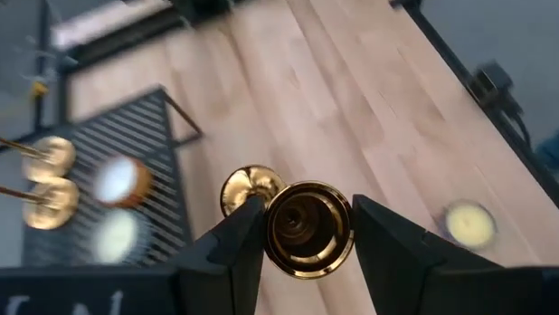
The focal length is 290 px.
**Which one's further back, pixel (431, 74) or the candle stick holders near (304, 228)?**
pixel (431, 74)

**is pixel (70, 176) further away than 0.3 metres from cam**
Yep.

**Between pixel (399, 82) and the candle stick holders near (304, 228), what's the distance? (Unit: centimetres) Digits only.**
46.3

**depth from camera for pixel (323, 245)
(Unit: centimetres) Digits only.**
10.8

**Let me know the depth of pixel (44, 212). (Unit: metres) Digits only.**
0.368

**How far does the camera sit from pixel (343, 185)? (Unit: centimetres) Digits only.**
45.3

